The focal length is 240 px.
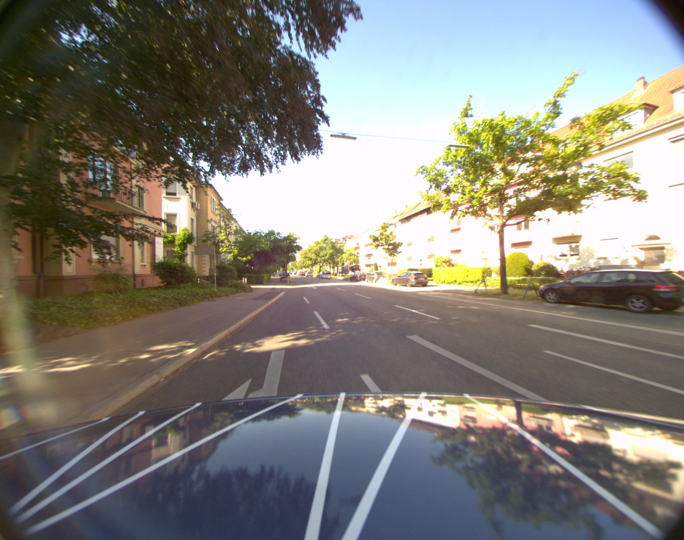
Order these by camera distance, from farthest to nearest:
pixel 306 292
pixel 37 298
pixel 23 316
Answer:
1. pixel 306 292
2. pixel 37 298
3. pixel 23 316

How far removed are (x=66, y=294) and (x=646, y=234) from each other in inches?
1276

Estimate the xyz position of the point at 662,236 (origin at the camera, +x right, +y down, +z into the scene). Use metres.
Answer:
(20.49, -2.31, 15.41)

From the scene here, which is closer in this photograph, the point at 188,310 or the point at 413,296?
the point at 188,310

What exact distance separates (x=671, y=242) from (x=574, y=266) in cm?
536

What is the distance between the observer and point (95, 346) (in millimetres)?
5296

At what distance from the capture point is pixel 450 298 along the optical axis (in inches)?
523

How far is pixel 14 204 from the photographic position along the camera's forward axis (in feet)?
19.1

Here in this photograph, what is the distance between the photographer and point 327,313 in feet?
31.5

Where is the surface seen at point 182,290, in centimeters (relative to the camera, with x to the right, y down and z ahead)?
(-890, 98, 1330)

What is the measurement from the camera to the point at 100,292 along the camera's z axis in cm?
991

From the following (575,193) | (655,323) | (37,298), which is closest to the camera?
(655,323)

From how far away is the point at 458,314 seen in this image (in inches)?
326

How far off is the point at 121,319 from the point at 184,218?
21154 mm

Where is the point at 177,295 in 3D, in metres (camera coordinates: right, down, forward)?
(-7.87, 1.08, 11.42)

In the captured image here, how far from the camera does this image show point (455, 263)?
31.1 metres

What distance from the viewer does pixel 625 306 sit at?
833cm

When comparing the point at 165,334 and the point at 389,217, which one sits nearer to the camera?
the point at 165,334

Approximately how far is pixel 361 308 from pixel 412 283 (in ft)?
41.6

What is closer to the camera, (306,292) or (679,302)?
(679,302)

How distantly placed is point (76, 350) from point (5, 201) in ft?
11.2

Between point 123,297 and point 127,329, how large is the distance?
4705 millimetres

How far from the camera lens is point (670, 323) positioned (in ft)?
23.7
